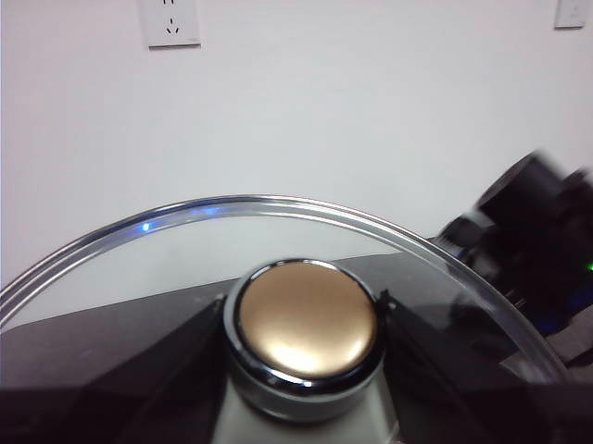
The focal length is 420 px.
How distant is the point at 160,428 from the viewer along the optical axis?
0.08 meters

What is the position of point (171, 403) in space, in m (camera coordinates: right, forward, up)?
(-0.026, 0.084, -0.036)

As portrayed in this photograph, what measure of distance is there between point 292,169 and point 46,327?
54.2cm

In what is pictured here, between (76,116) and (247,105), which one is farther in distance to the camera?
(247,105)

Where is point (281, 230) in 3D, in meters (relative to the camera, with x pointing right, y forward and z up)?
(-0.048, 0.899, -0.017)

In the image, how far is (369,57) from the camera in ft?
2.67

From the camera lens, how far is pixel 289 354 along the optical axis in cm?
9.8

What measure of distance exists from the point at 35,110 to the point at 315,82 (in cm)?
47.5

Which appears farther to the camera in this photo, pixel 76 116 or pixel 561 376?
pixel 76 116

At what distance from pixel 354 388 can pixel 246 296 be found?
3.5 centimetres

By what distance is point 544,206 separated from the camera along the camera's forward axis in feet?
0.91

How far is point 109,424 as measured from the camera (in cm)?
6.3

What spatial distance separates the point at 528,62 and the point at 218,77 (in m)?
0.68

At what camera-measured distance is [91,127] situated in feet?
2.32

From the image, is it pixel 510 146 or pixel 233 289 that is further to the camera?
pixel 510 146

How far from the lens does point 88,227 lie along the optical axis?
0.77 meters

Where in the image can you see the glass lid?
(186, 232)

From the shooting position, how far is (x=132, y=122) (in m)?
0.73
